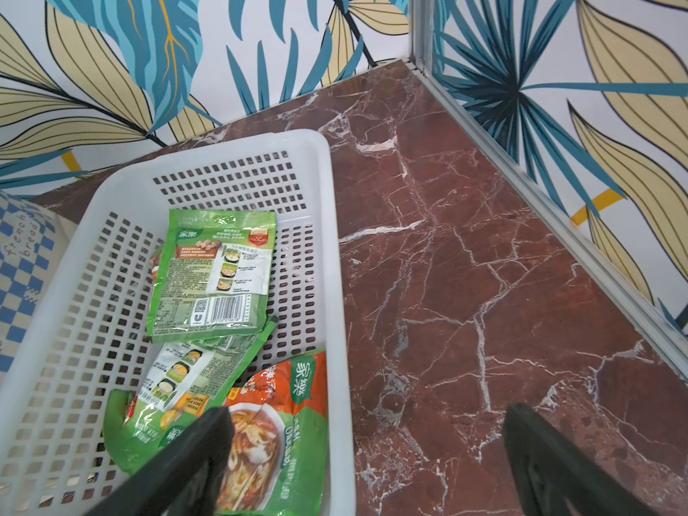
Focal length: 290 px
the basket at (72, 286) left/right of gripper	left
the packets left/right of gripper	left
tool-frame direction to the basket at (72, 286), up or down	down
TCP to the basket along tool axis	165 millimetres
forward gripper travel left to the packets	230 millimetres
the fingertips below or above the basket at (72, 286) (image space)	below
